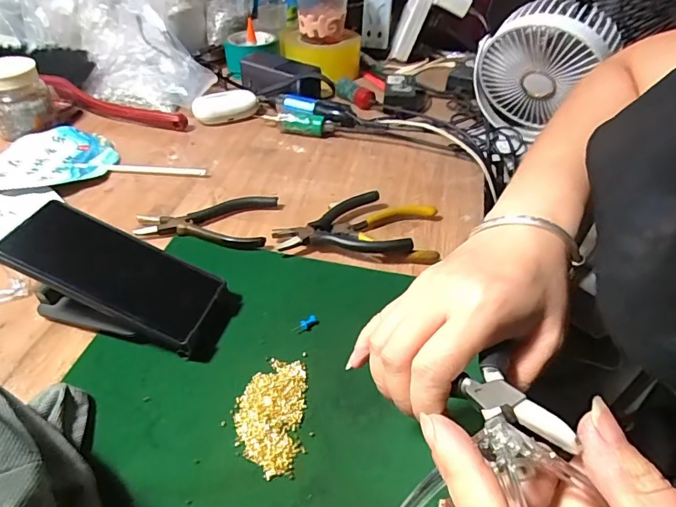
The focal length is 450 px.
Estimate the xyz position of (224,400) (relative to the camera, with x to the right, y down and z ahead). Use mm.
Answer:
(-83, 107, 314)

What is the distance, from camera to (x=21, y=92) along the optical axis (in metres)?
0.574

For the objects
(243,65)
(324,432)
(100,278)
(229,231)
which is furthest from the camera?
(243,65)

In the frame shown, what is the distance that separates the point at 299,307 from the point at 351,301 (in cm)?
4.5

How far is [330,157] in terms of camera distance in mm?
586

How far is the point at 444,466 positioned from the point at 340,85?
64.8cm

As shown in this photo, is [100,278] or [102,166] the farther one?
[102,166]

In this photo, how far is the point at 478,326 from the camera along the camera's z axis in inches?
7.79

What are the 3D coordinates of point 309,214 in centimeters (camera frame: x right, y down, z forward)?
(-3.3, -4.1, 49.7)

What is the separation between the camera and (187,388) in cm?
32.1

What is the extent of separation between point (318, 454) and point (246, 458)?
48mm

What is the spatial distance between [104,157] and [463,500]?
57.6 centimetres

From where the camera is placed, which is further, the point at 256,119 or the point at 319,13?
the point at 319,13

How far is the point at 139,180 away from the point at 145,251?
0.200m

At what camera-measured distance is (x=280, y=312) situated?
0.381 metres

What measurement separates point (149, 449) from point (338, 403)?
0.134 m

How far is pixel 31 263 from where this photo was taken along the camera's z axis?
32.2 centimetres

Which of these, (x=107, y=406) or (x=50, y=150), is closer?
(x=107, y=406)

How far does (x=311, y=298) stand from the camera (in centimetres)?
39.5

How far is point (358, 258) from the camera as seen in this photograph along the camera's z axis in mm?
440

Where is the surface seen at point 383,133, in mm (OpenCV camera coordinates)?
(57, -154, 616)

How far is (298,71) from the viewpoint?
26.39 inches

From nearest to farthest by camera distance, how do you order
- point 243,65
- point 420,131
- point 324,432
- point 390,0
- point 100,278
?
point 324,432, point 100,278, point 420,131, point 243,65, point 390,0
